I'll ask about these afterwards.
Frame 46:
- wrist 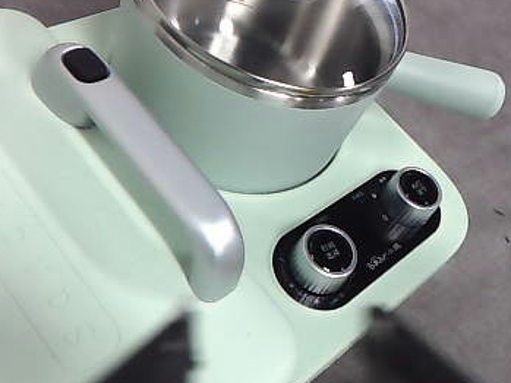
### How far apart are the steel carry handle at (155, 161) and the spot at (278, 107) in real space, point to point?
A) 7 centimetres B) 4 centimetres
A)

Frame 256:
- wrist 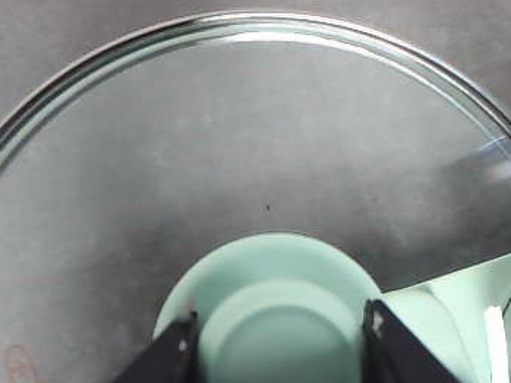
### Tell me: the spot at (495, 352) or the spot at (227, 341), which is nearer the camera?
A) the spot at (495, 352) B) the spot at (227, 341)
B)

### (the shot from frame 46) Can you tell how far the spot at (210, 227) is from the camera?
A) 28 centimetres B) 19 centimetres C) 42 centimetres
A)

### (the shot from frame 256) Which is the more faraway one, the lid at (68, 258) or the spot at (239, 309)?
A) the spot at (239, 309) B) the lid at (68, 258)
B)

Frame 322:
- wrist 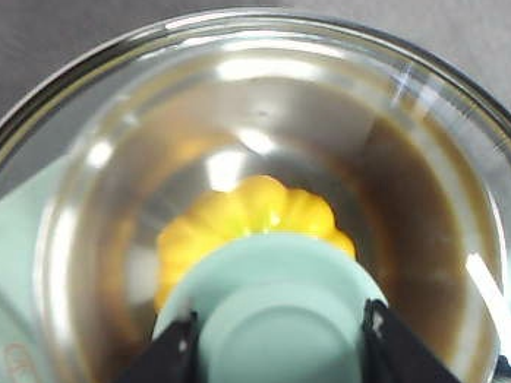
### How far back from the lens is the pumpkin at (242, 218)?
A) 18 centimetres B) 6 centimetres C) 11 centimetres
A)

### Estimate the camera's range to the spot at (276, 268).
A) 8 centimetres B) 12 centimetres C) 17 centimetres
B)

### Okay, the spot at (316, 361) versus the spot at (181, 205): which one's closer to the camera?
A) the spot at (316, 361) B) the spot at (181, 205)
A)

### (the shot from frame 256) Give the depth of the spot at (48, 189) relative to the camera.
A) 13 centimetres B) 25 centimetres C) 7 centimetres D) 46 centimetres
D)

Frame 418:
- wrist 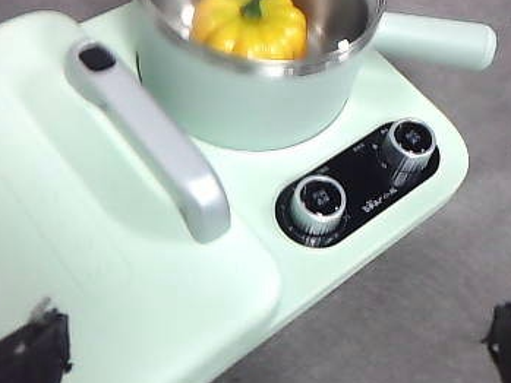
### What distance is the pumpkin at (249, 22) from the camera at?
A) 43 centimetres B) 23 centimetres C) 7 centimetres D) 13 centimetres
A)

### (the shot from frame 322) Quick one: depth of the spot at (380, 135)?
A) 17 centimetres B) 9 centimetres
A)

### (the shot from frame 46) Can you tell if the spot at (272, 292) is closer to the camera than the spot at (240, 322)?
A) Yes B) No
B)

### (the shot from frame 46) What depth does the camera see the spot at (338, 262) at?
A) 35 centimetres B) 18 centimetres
A)

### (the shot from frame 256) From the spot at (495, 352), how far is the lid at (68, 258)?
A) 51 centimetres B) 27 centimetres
B)

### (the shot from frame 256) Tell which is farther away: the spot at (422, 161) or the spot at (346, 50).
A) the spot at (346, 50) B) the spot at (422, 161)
B)

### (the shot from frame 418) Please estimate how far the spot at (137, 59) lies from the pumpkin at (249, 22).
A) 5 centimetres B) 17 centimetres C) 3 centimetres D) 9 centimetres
D)

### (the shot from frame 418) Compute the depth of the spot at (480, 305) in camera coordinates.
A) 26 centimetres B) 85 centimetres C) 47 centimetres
C)

